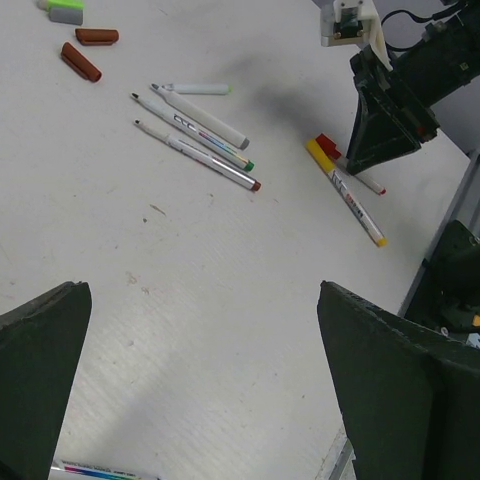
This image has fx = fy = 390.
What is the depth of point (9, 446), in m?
0.091
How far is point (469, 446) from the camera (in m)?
0.063
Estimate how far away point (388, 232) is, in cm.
44.4
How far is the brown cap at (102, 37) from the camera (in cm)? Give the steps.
Physical size ≈ 4.1 cm
Edges: (76, 37), (118, 37)
Size in the image = 118 − 76 = 42 px
Depth = focal length × physical size / size in the image = 390 × 4.1 / 42 = 38.1 cm
